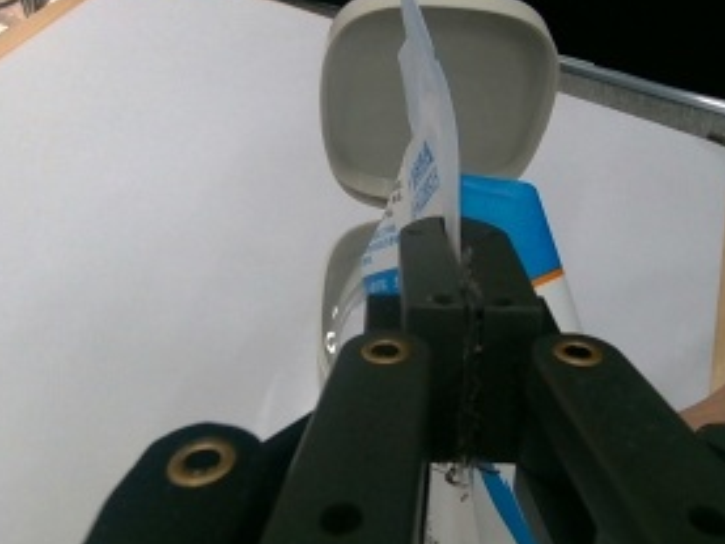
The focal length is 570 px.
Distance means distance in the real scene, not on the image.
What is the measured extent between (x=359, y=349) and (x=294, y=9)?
458mm

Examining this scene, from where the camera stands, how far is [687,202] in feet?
1.182

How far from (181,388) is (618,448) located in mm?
254

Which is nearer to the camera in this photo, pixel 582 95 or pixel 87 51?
pixel 87 51

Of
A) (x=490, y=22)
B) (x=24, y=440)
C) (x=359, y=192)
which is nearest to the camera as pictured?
(x=490, y=22)

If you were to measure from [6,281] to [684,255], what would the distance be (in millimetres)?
388

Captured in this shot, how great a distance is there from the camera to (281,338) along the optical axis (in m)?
0.299

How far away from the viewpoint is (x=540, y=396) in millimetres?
74

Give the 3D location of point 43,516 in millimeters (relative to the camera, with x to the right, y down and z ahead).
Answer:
(-134, 103, 249)

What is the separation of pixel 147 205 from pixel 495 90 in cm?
23.8

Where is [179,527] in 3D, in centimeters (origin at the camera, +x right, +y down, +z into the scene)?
(-1.7, 2.4, 5.4)

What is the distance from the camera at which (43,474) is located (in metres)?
0.258

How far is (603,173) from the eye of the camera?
1.227ft

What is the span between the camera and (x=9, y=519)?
24.8 cm

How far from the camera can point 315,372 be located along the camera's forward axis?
0.288 metres

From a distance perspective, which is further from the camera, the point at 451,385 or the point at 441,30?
the point at 441,30

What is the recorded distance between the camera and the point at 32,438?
0.267 m

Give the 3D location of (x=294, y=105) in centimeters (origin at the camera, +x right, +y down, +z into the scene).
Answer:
(-4.6, -11.6, 40.4)

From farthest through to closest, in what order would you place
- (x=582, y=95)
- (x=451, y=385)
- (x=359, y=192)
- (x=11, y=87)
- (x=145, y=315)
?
1. (x=582, y=95)
2. (x=11, y=87)
3. (x=145, y=315)
4. (x=359, y=192)
5. (x=451, y=385)

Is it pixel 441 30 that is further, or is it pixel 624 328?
pixel 624 328

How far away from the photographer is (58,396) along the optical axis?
0.279 metres

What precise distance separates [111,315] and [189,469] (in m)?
0.266

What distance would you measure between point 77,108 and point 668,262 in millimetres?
396
